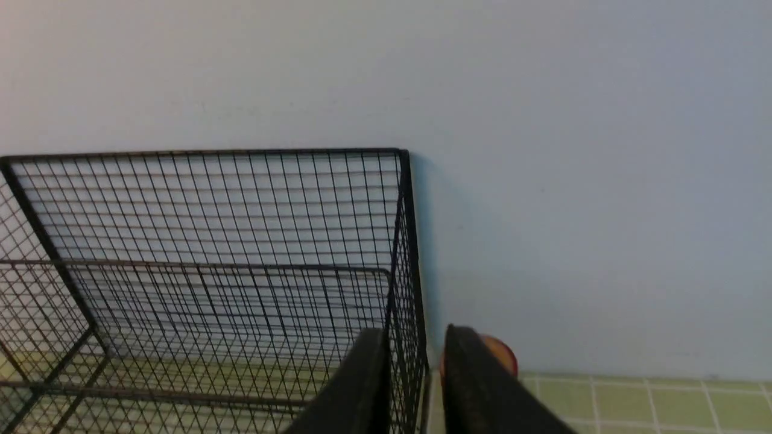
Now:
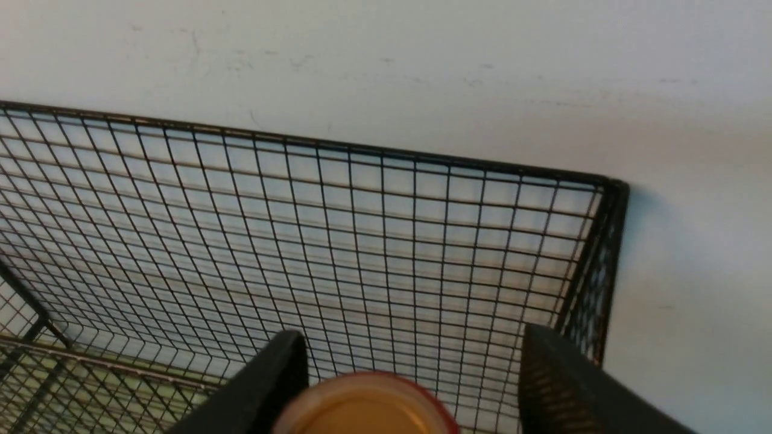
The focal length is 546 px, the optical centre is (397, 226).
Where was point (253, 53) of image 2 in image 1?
[224, 105]
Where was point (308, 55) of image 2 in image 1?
[249, 103]
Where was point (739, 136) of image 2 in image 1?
[434, 115]
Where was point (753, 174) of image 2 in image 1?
[448, 132]
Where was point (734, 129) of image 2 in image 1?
[431, 112]
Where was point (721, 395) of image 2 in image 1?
[503, 276]
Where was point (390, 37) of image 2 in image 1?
[284, 90]
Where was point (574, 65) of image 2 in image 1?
[360, 92]
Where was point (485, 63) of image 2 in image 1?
[325, 96]
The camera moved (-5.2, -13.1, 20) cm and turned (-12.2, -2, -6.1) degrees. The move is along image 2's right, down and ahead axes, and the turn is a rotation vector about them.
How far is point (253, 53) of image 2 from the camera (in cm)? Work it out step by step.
Same point in image 1: (224, 105)
Lens distortion: small
With the camera's turn undone = (224, 105) rotated by (12.2, 2, 6.1) degrees = (253, -41)
Disparity in y = -41 − 53 = -94 px
Pixels from centre = -41 − 226 = -267 px
Depth = (focal length × move down − pixels from centre × move ahead) ÷ disparity = (546 × (-13.1) − (-267) × 20) ÷ (-94) = (-7152.6 − (-5340)) ÷ (-94) = -1812.6 ÷ (-94) = 19.3 cm
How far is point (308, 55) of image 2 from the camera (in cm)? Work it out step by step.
Same point in image 1: (249, 103)
Lens distortion: small
With the camera's turn undone = (249, 103) rotated by (12.2, 2, 6.1) degrees = (280, -41)
Disparity in y = -41 − 55 = -96 px
Pixels from centre = -41 − 226 = -267 px
Depth = (focal length × move down − pixels from centre × move ahead) ÷ disparity = (546 × (-13.1) − (-267) × 20) ÷ (-96) = (-7152.6 − (-5340)) ÷ (-96) = -1812.6 ÷ (-96) = 18.9 cm
